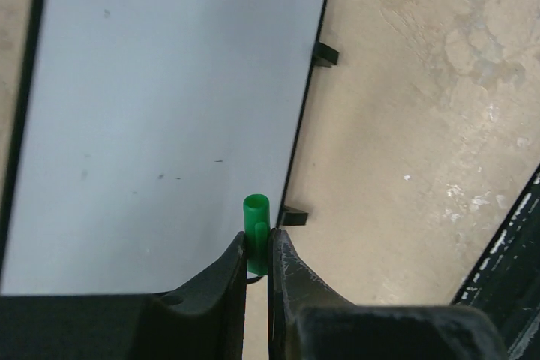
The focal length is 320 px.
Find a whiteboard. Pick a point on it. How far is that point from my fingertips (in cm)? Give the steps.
Where the fingertips would meet: pixel (265, 237), depth ≈ 14.8 cm
Whiteboard: pixel (170, 79), depth ≈ 21.0 cm
Forward = object depth - fingertip depth = 21.0 - 14.8 = 6.2 cm
Right of the fingertips ≈ -6.5 cm
Down from the fingertips ≈ -9.3 cm
Distance = √(forward² + right² + down²) = √(6.2² + (-6.5)² + (-9.3)²) = 12.9 cm
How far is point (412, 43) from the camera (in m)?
0.314
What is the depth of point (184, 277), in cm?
24.8
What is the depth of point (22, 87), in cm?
15.9
